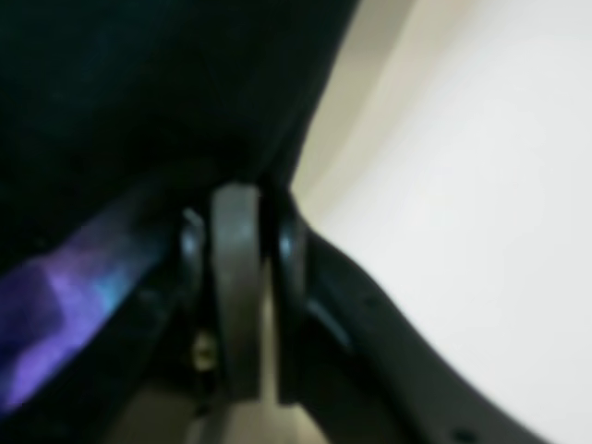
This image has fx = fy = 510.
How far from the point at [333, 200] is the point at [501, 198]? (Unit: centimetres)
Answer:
3.6 cm.
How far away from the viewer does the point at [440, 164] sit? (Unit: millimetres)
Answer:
116 mm.
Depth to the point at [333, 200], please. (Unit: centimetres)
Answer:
11.7 cm.
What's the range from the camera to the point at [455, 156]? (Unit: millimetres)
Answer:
115 mm.
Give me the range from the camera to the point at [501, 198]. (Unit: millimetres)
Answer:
113 mm.
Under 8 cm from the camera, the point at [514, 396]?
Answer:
No.
